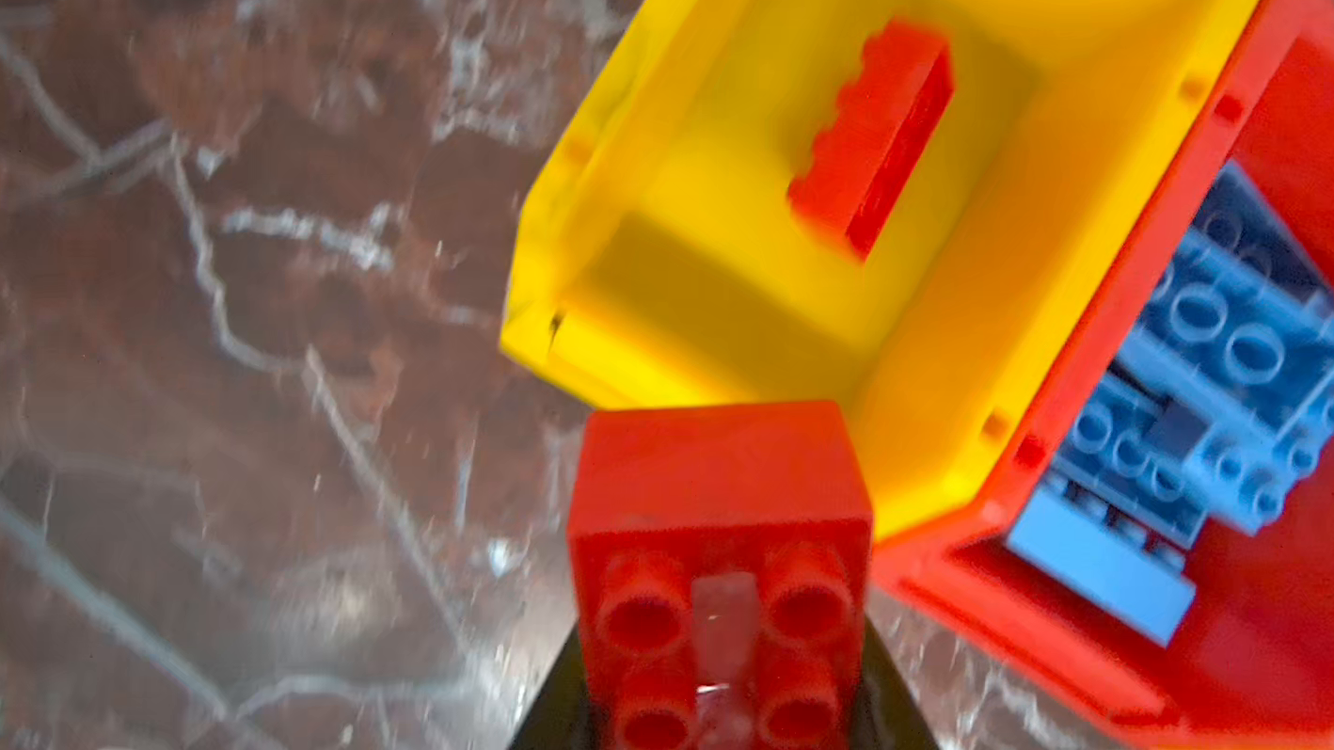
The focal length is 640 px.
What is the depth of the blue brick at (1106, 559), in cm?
19.1
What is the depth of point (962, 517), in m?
0.15
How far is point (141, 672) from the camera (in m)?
0.21
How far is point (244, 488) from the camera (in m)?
0.21
